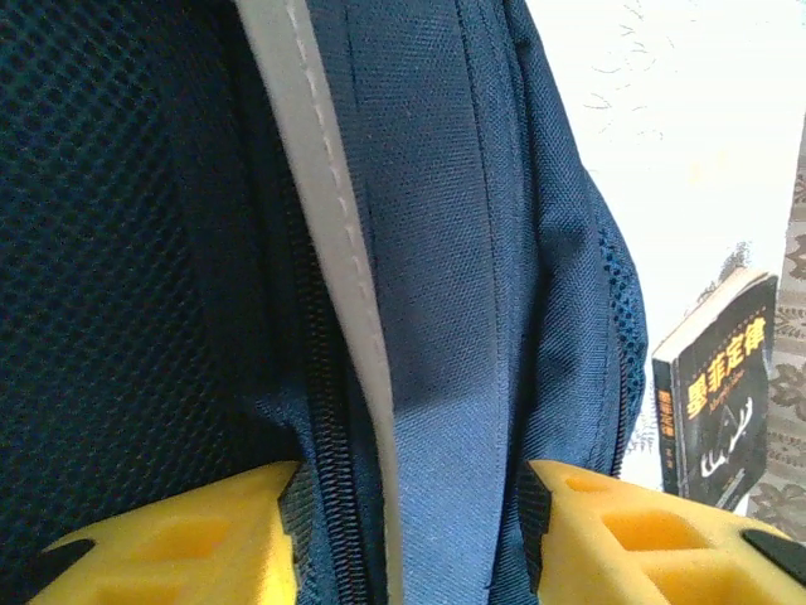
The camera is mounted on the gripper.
Operator: For the TCP to reach the bag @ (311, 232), what translation is needed in the TCP frame (centimeters)? Roughly is fine. Just the number. Count right and down and forward as positive.
Robot: (-2, -5, 0)
Operator: Which direction and how far sideways to align the fingertips with the dark-covered book (centimeters)? Roughly is fine. Just the number. Positive means right.
Robot: 22
